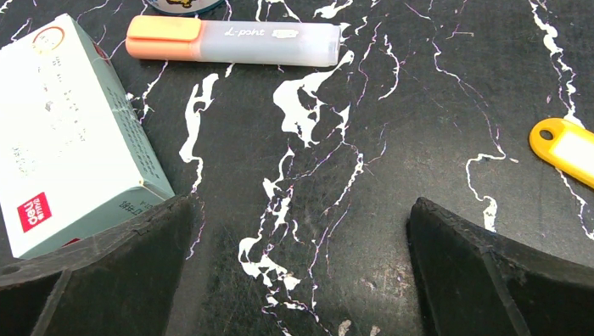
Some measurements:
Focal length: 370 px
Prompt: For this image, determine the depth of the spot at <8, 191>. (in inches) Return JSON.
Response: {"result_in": 6.0}

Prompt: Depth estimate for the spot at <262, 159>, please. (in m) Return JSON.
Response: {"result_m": 0.176}

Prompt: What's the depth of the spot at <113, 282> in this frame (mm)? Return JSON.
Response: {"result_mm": 90}

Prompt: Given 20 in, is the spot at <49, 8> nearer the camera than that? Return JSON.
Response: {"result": true}

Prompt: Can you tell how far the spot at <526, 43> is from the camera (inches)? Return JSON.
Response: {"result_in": 7.0}

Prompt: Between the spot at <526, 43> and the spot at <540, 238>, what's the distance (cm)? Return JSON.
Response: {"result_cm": 9.8}

